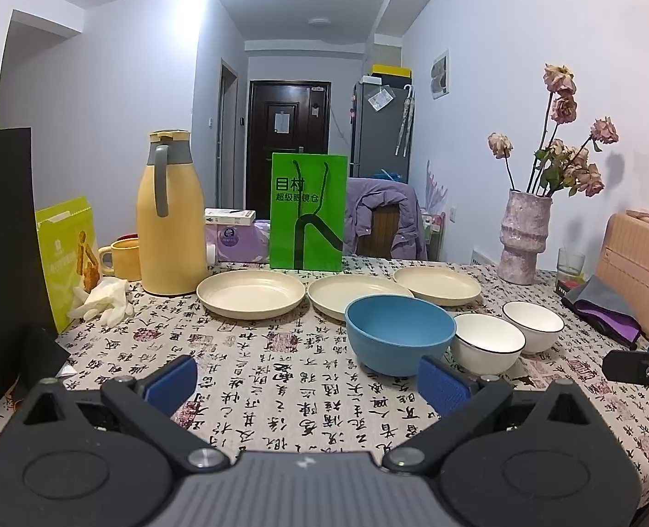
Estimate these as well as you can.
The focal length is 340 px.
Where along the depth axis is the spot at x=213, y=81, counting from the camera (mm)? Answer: 3125mm.
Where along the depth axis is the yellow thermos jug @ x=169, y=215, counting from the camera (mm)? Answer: 581mm.
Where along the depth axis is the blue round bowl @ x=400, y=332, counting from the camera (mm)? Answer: 502mm.
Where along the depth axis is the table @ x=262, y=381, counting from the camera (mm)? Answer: 411mm.
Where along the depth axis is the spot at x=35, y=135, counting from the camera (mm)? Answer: 2555mm.
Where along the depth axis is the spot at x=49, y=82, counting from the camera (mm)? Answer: 2396mm.
